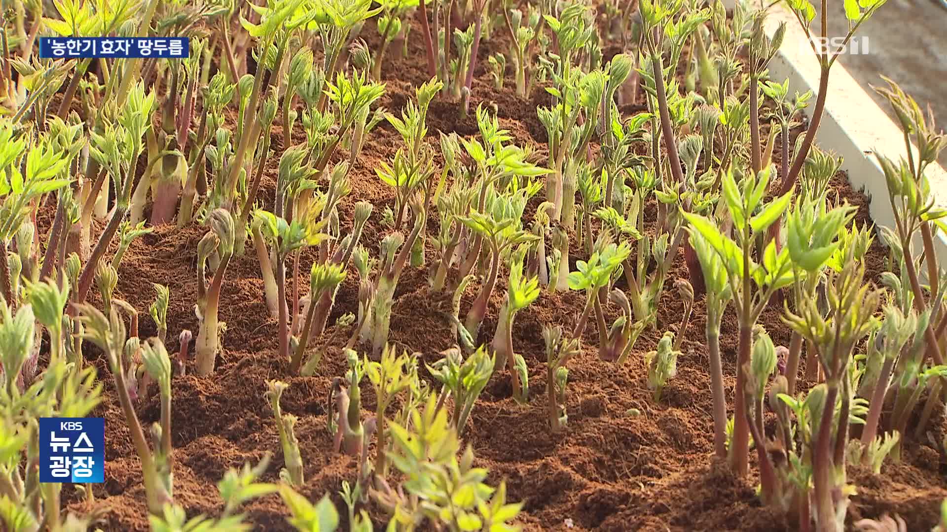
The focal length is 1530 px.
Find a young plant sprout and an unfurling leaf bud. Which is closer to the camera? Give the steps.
Young plant sprout: at (746, 277), depth: about 121.8 cm
Unfurling leaf bud: at (661, 363), depth: about 160.4 cm
Compare the depths: 121.8 < 160.4
Closer to the camera: young plant sprout
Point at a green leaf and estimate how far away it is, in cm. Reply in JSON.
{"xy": [733, 199], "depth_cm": 123.2}
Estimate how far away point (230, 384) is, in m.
1.615
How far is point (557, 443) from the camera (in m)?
1.536
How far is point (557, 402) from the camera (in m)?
1.581
